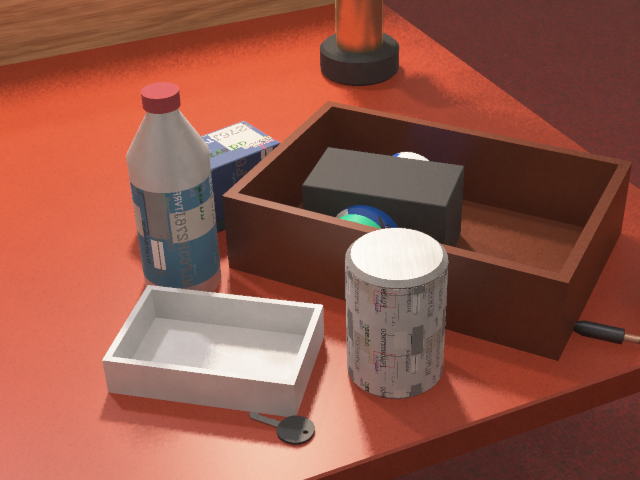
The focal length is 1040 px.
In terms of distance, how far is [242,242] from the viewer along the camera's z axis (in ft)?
2.975

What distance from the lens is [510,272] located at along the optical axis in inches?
31.13

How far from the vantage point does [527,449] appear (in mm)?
1775

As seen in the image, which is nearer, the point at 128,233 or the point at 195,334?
the point at 195,334

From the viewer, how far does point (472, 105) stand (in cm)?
118.5

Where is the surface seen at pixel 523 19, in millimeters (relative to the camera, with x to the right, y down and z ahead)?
(656, -711, 3364)

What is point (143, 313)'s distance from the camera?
840 mm

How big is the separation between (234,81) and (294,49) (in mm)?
115

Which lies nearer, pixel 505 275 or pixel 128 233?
pixel 505 275

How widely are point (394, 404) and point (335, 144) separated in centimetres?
35.0

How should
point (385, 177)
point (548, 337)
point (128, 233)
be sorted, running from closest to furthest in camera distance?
point (548, 337) < point (385, 177) < point (128, 233)

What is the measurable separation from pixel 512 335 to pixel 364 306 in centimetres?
14.7

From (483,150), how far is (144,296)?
34.5 cm

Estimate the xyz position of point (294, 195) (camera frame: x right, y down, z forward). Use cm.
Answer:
(-2.4, -4.2, 99.6)

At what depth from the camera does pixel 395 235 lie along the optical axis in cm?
76.7

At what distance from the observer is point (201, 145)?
2.754 feet

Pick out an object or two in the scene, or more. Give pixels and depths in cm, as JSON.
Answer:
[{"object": "can", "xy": [395, 312], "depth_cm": 73.2}, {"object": "tray", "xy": [216, 346], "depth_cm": 83.5}]

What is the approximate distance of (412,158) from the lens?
955 mm
